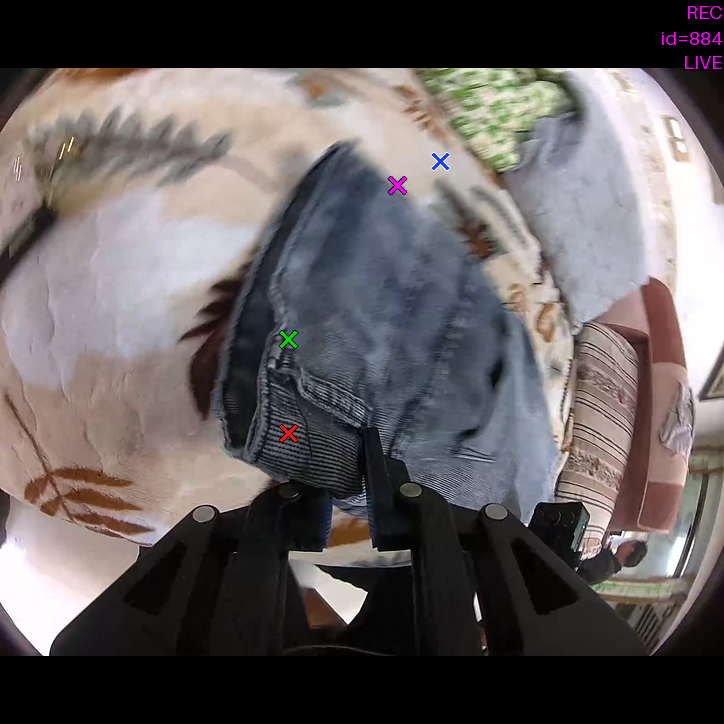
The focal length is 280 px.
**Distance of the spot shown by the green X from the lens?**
It's roughly 10.1 cm from the lens.

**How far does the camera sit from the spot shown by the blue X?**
About 25.4 cm.

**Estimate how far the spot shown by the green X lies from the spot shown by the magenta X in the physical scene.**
Around 18.3 cm.

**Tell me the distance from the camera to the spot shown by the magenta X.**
I'd say 19.8 cm.

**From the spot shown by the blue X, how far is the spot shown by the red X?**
The distance is about 33.8 cm.

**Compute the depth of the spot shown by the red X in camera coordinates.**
The spot shown by the red X sits about 8.8 cm away.

